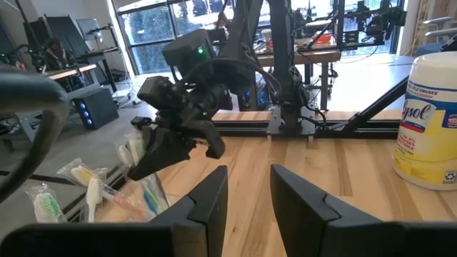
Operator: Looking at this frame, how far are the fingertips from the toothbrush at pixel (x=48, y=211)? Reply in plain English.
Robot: My estimate: 10.1 inches.
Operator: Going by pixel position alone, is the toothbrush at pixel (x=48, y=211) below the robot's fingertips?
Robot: Yes.
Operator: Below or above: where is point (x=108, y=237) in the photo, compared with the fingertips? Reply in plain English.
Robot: Point (x=108, y=237) appears below the fingertips in the photo.
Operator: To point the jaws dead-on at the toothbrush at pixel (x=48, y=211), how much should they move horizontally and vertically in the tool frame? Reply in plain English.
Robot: Move the gripper 8.1 inches to the left and 4.4 inches down.
